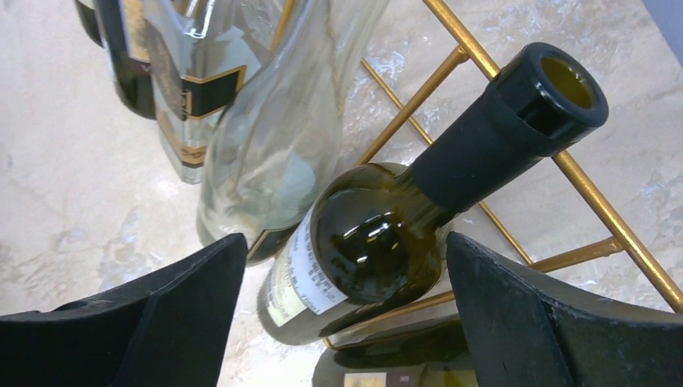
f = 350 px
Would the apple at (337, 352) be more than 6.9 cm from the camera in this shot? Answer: no apple in view
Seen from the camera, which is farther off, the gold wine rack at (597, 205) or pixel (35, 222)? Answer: pixel (35, 222)
